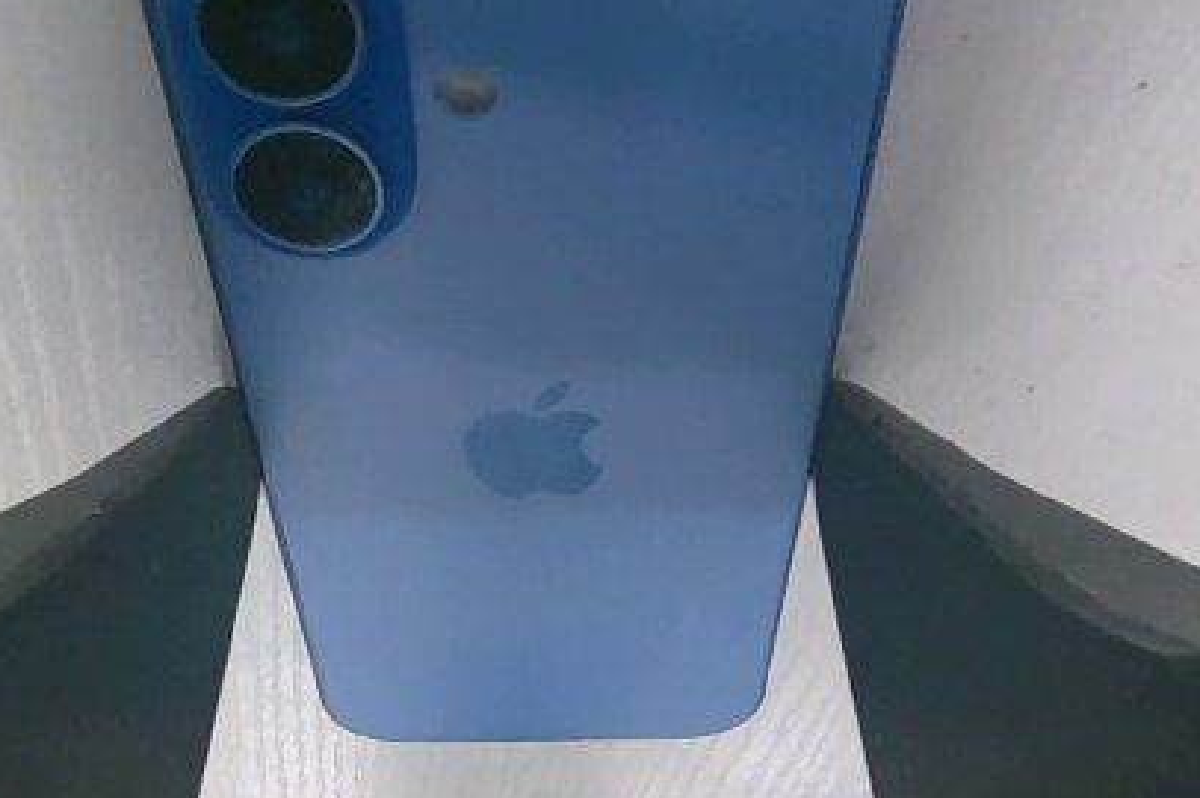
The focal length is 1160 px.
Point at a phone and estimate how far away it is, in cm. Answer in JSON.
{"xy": [530, 110], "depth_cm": 11.3}
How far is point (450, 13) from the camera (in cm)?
10.6
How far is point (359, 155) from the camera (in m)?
0.11
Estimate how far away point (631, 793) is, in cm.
21.4
